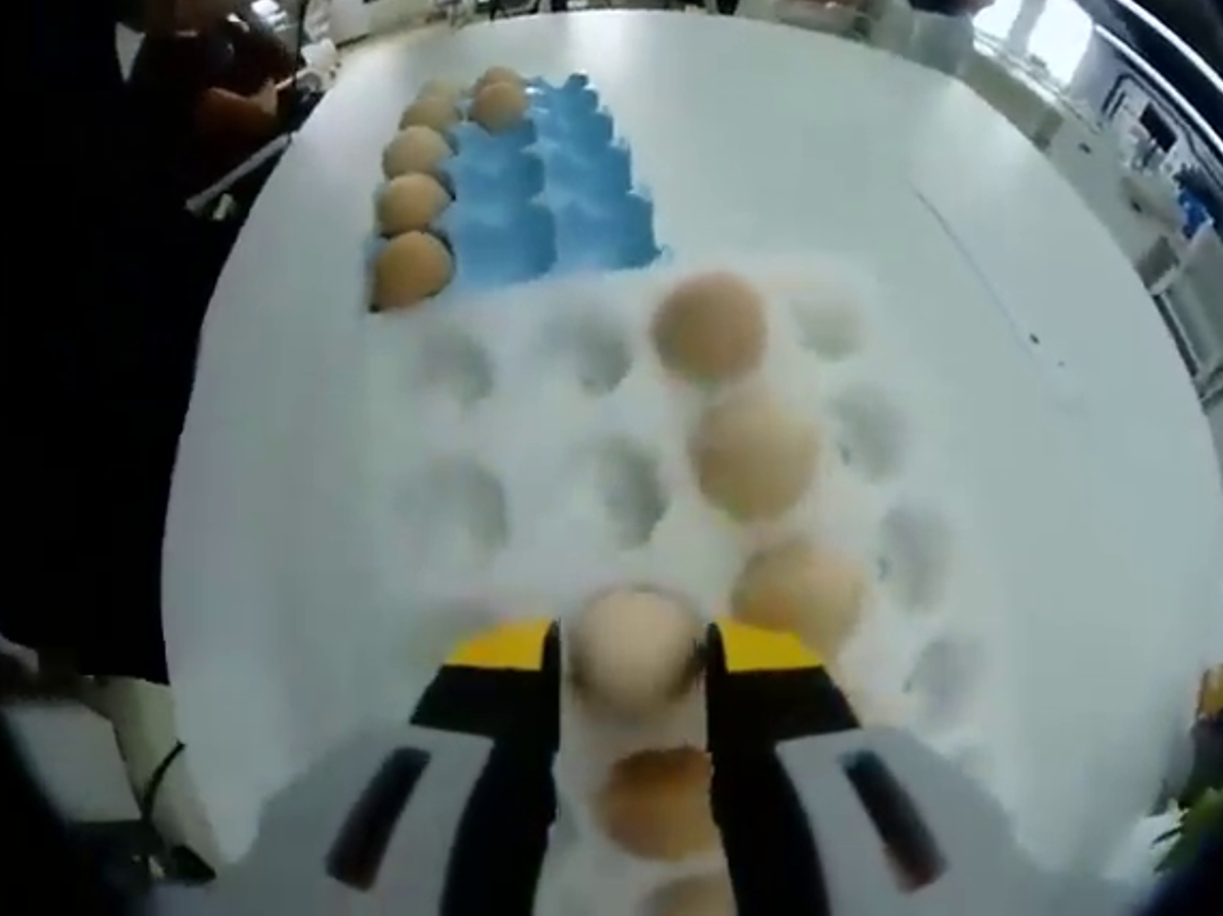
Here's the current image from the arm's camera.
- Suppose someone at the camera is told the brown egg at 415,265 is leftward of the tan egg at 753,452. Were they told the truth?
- yes
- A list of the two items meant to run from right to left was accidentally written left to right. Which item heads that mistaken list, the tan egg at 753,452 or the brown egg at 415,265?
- the brown egg
